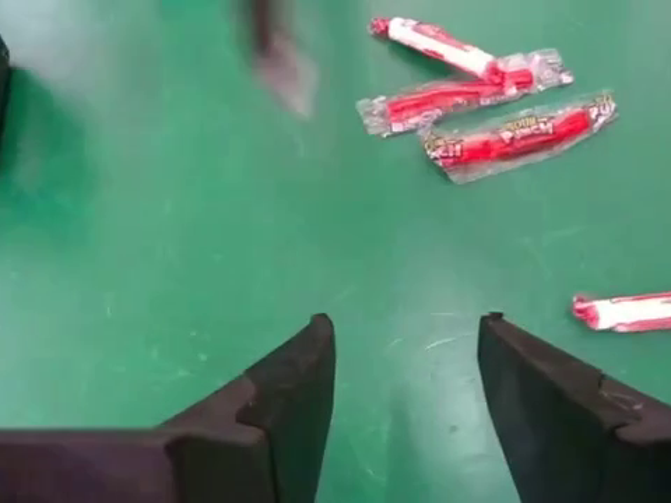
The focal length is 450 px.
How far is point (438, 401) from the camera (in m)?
0.183
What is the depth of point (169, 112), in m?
0.242
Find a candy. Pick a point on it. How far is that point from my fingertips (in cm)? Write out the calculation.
Where the fingertips would meet: at (409, 335), depth ≈ 11.0 cm
Candy: at (657, 312), depth ≈ 18.5 cm
Ahead = object depth - fingertip depth = 18.5 - 11.0 = 7.5 cm
Right of the fingertips ≈ 11.0 cm
Down from the fingertips ≈ 0.4 cm
Distance = sqrt(ahead^2 + right^2 + down^2) = sqrt(7.5^2 + 11.0^2 + 0.4^2) = 13.3 cm
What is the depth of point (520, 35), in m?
0.258
